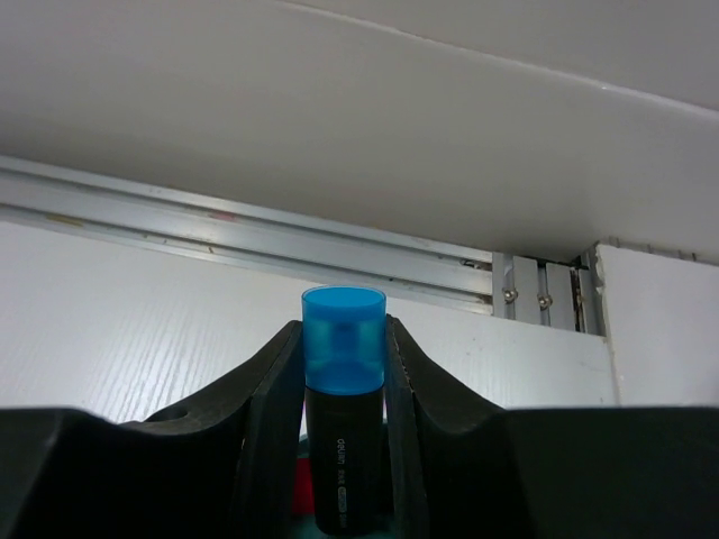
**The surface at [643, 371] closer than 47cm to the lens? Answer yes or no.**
yes

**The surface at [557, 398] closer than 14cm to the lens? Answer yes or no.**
no

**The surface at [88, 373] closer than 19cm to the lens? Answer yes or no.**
no

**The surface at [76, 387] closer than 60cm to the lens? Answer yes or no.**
yes

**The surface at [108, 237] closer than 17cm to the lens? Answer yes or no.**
no

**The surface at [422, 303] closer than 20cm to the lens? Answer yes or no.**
no

